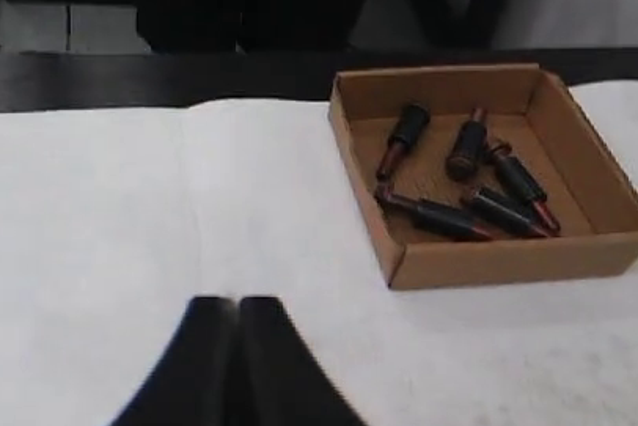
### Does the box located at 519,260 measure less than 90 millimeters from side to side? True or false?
false

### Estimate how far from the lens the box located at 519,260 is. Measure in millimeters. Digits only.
442

